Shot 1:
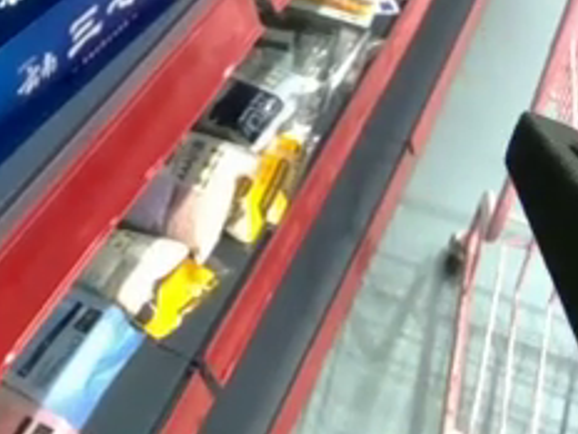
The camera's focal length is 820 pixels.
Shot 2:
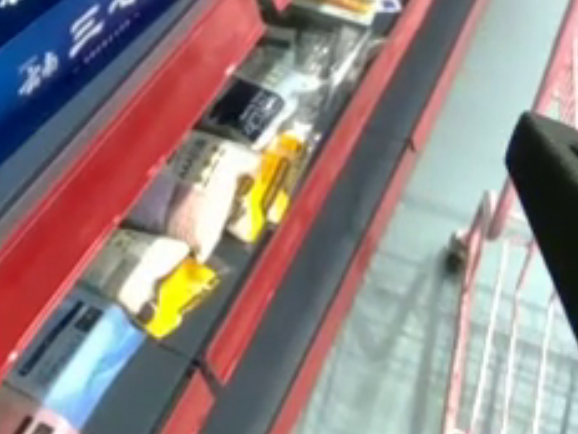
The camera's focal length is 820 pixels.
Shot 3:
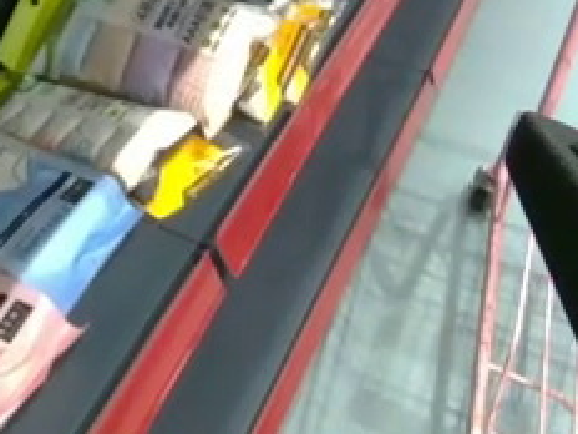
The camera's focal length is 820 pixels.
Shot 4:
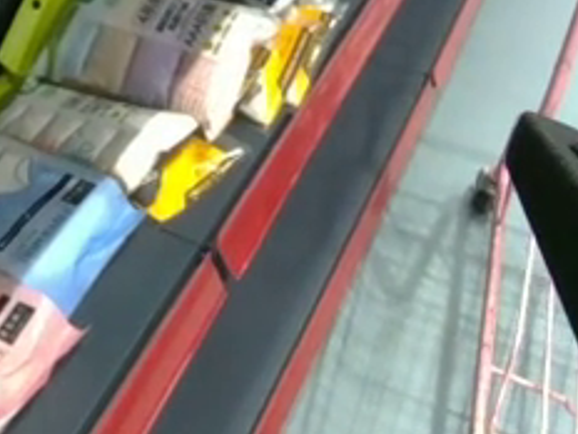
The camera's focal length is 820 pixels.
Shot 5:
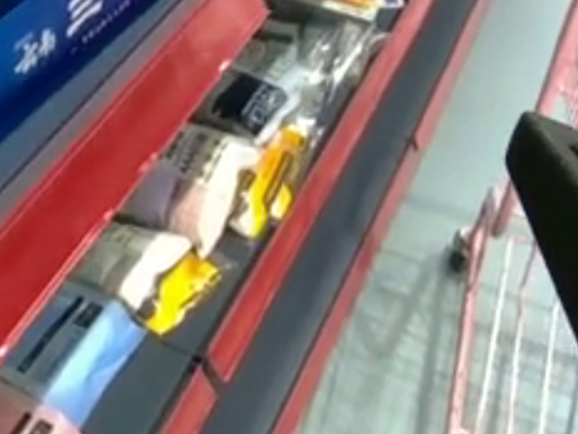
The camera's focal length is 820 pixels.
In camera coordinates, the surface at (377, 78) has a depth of 1.1 m.
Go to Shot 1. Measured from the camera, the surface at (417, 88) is 1.7 m away.
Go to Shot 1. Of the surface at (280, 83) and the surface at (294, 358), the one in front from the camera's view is the surface at (280, 83).
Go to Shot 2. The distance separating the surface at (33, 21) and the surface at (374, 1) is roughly 0.9 m.
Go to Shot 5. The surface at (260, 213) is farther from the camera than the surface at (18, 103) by 0.5 m.
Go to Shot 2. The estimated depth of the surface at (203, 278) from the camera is 0.8 m.
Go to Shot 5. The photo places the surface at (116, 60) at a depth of 0.4 m.
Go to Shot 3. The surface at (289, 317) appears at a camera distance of 1.1 m.
